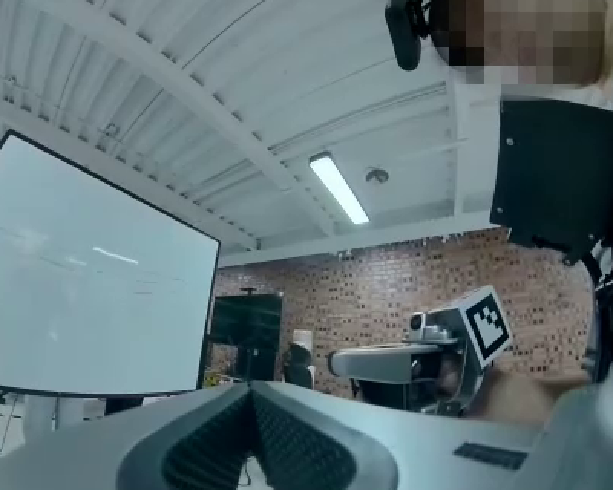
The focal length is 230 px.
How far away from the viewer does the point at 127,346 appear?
2.971 feet

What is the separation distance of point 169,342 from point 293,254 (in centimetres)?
363.6

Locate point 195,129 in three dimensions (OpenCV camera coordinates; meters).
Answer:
(-1.278, -1.438, 2.431)

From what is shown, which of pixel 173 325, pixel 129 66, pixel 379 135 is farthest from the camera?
pixel 379 135

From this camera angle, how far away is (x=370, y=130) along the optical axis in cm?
261.0

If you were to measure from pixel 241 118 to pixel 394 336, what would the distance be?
364.0 centimetres

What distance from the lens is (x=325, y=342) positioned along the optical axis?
3801 mm

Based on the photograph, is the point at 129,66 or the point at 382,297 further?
the point at 382,297

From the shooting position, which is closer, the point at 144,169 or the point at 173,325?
the point at 173,325

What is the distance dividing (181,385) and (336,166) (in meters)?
2.363

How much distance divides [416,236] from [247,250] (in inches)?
141.35

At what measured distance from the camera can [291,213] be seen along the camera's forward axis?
172.54 inches

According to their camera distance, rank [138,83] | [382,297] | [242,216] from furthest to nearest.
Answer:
[242,216]
[382,297]
[138,83]

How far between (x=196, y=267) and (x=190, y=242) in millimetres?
177

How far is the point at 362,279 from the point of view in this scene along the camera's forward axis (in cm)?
395.8

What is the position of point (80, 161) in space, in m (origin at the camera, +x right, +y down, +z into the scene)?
(-3.103, -1.294, 2.217)

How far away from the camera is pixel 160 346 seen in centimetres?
108.3

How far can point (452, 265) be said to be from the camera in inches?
134.98

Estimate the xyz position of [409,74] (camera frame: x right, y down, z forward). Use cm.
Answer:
(103.7, -159.8, 192.0)

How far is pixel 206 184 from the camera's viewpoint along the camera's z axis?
346.5 cm

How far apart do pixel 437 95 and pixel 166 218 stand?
8.947 ft

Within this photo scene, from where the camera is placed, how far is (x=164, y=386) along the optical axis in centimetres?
104.4

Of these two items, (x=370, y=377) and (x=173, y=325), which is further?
(x=173, y=325)
